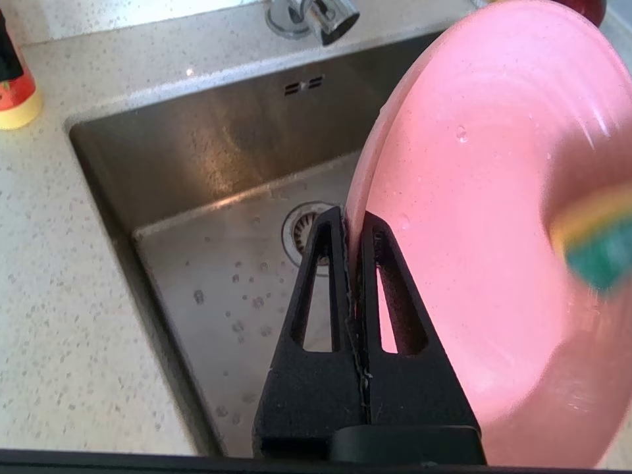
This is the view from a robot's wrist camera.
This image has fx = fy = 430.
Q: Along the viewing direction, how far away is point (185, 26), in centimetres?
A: 43.8cm
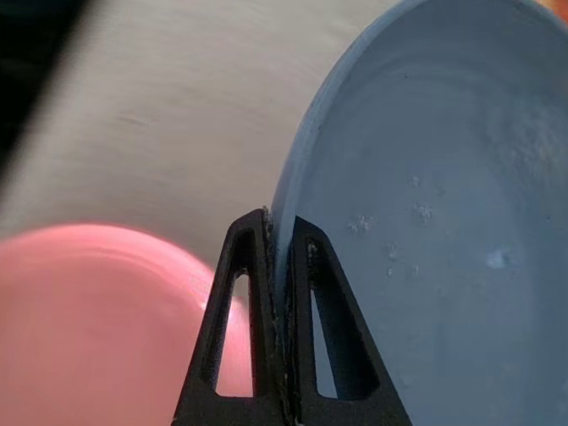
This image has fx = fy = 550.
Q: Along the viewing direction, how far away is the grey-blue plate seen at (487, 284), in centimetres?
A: 21.0cm
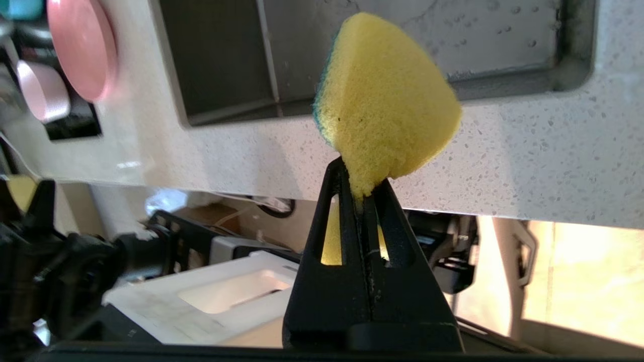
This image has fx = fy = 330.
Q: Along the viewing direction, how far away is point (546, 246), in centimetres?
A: 112.0cm
